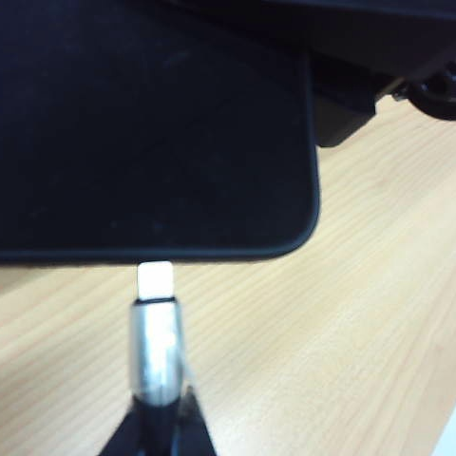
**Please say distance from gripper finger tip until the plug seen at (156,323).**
About 24 mm straight-line.

